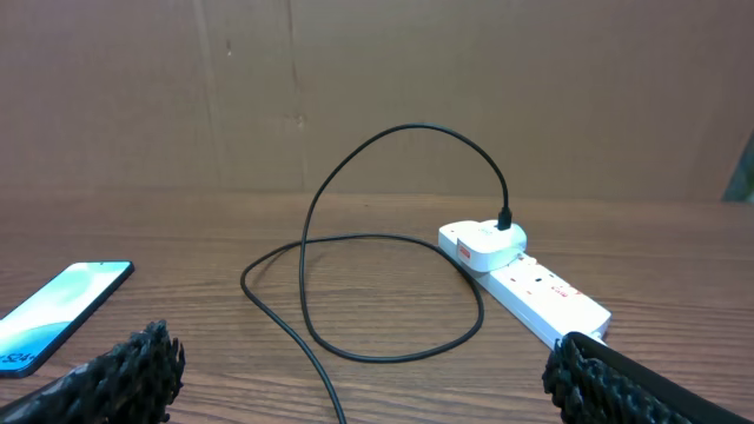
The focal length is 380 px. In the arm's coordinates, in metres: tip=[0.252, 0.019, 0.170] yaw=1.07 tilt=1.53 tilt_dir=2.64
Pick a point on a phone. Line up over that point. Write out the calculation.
Phone: pixel (40, 324)
Spot straight below the gripper: below the picture
Offset right in the picture ≈ -0.317 m
Offset up in the picture ≈ 0.198 m
Picture right, in the arm's axes = (cos(yaw), sin(yaw)) = (cos(1.07), sin(1.07)) = (0.480, 0.877)
Picture up, in the arm's axes = (-sin(yaw), cos(yaw)) = (-0.877, 0.480)
Move = offset right × picture right + offset up × picture up = -0.317 × (0.480, 0.877) + 0.198 × (-0.877, 0.480) = (-0.326, -0.183) m
Target = tip + move = (0.252, 0.019) + (-0.326, -0.183) = (-0.074, -0.164) m
Length of the move = √((-0.326)² + (-0.183)²) = 0.374 m
Lined up before the move (within 0.02 m)? 0.374 ≥ 0.02, so no
